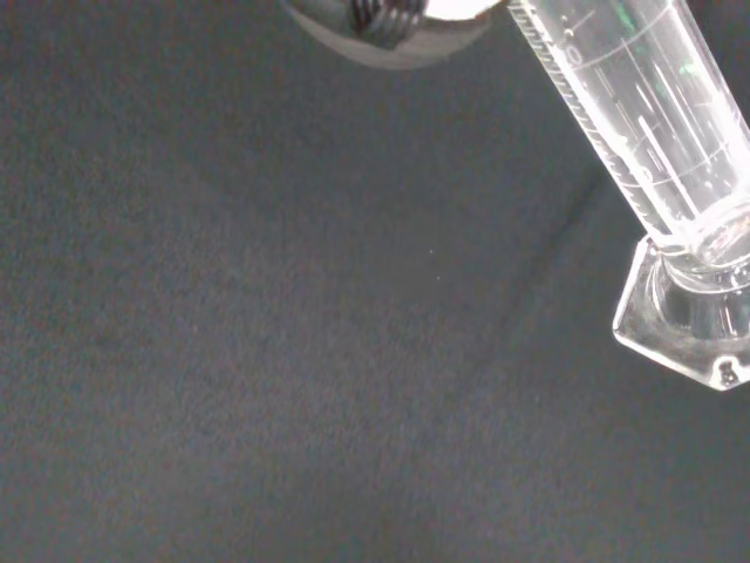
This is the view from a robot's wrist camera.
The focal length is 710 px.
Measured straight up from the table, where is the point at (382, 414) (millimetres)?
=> 0 mm
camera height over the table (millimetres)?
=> 281 mm
